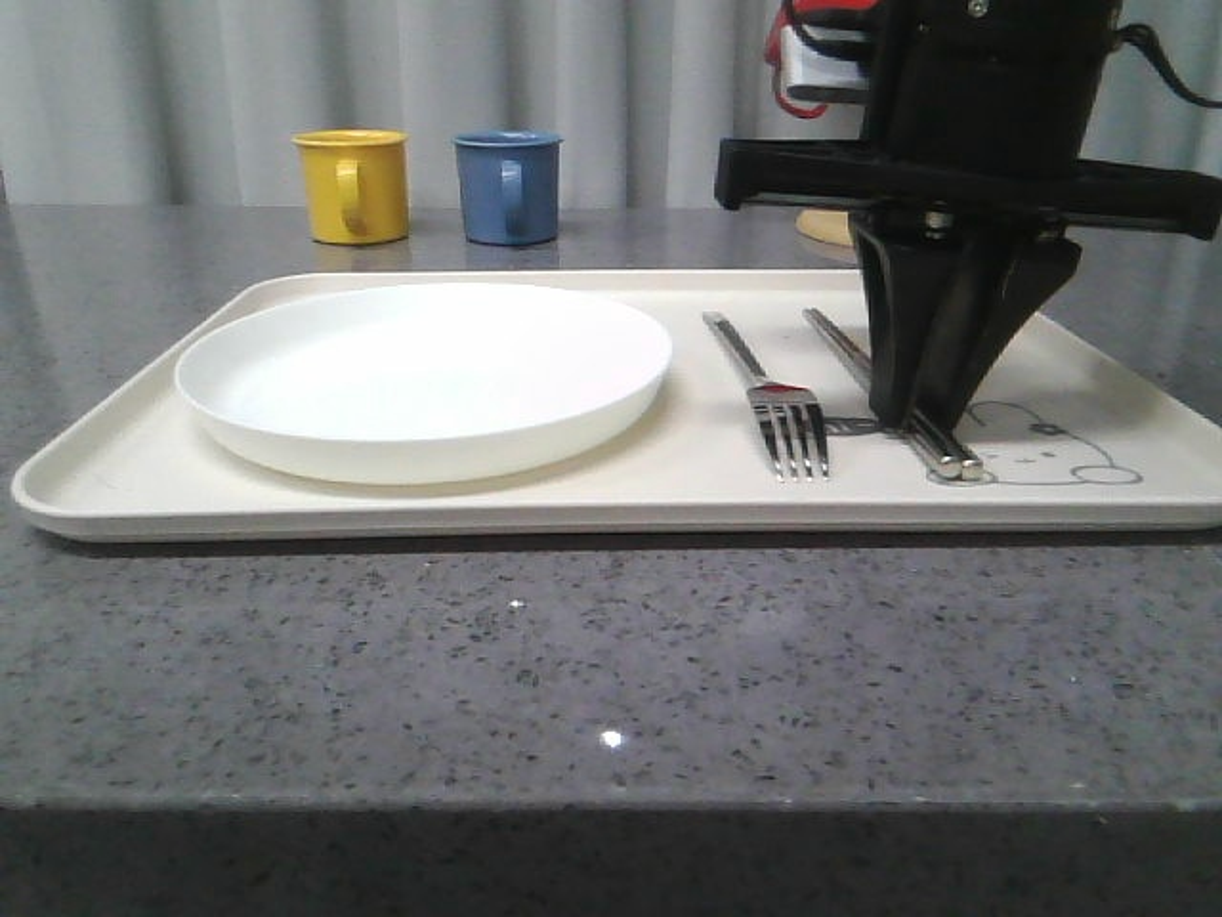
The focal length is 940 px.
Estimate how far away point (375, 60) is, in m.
0.799
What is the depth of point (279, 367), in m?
0.396
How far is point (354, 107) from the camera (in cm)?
80.8
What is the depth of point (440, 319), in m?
0.442
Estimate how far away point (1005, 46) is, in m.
0.263
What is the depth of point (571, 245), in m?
0.779
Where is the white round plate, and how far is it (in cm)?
(262, 386), 37.6 cm
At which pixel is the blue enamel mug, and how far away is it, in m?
(508, 180), 0.600 m
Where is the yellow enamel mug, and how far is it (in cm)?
(354, 178), 60.6 cm
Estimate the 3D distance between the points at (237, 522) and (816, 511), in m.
0.160
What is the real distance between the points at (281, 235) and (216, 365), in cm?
45.5
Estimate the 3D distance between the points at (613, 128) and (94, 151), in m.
0.419
